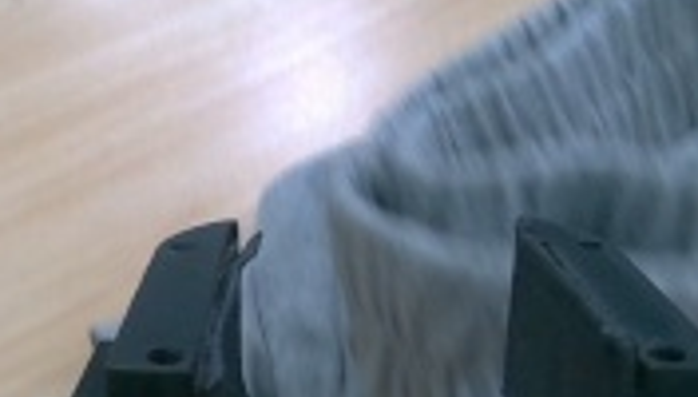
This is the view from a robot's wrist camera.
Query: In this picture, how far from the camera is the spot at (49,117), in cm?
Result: About 28.6 cm
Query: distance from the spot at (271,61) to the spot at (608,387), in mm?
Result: About 248 mm
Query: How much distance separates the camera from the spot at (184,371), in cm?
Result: About 7.0 cm
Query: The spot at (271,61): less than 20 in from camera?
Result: Yes
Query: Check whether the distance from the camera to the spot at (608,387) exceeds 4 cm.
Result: Yes
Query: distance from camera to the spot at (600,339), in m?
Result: About 0.078 m
